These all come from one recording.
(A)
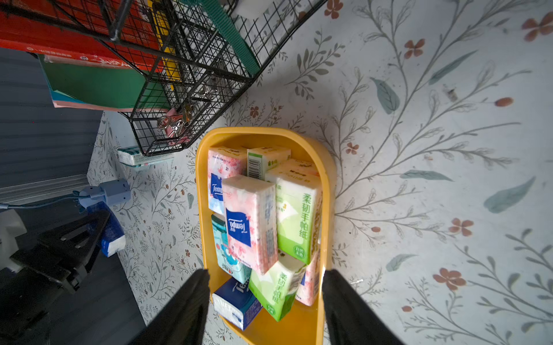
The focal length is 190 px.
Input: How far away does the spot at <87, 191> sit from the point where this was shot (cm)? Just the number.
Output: 47.8
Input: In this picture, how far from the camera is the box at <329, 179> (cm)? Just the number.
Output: 15.3
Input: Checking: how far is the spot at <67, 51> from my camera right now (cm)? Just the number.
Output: 24.8
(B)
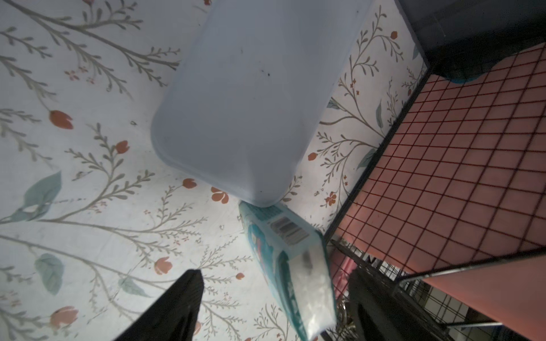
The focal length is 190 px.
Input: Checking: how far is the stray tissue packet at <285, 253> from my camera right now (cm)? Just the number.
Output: 8.6
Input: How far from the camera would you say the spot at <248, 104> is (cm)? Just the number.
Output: 11.1
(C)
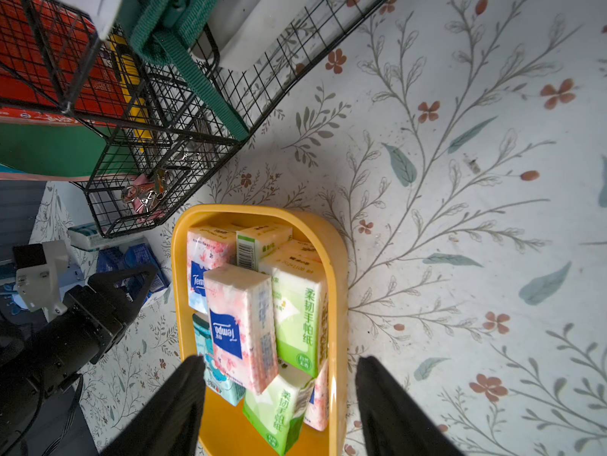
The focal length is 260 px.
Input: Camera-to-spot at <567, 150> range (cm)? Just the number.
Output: 16.0
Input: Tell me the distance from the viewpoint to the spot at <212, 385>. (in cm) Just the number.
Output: 25.6
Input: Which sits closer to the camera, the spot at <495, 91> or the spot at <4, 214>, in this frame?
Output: spot at <495, 91>
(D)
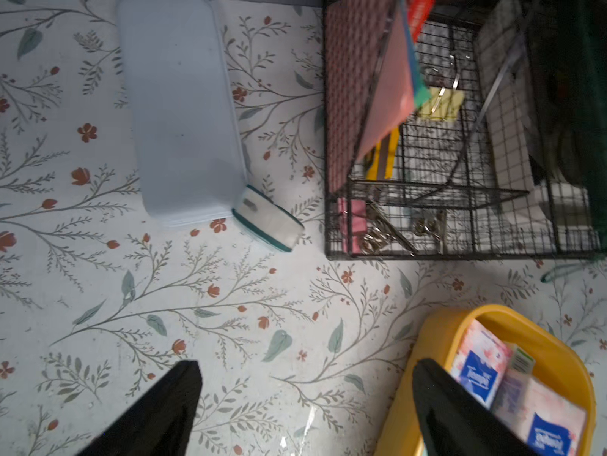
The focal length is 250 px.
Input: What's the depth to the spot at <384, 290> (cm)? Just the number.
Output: 28.0
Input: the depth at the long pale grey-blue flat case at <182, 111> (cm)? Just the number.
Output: 22.9
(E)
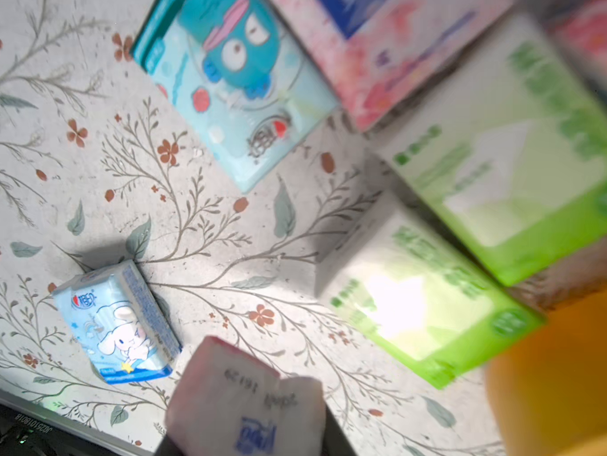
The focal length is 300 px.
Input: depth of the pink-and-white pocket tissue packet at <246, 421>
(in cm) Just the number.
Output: 7.4
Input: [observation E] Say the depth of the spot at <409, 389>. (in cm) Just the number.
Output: 19.0
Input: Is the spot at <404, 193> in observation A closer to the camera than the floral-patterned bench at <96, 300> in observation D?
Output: yes
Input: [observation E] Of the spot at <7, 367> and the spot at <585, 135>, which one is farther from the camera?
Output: spot at <7, 367>
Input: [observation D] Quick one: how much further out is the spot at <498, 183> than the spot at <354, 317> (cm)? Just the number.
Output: 4.4
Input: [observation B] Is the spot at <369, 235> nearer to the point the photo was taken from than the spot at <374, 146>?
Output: yes
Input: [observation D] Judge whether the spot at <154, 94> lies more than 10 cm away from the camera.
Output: yes
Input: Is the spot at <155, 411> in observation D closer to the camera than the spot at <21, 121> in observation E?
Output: yes
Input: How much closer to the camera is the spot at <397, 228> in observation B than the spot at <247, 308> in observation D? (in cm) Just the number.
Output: 9.8
